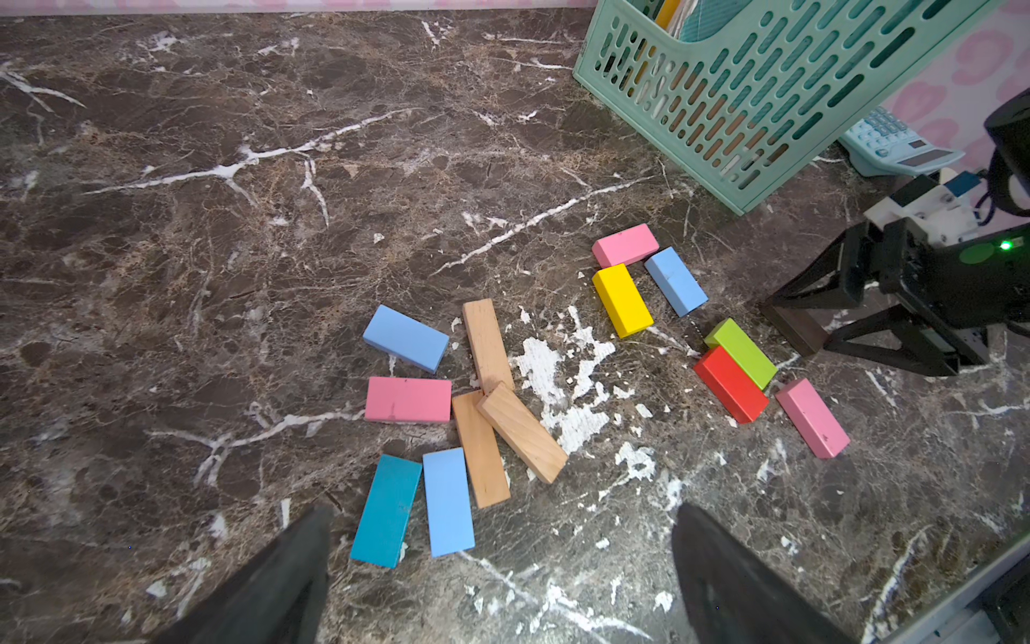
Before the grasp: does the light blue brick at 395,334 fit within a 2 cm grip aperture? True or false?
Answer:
false
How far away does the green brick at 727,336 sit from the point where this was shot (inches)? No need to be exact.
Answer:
13
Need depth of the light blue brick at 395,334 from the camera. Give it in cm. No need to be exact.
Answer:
28
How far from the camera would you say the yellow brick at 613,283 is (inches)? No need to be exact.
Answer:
13
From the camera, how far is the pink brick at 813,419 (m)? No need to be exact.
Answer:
0.32
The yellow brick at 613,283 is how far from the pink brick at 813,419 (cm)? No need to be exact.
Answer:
21
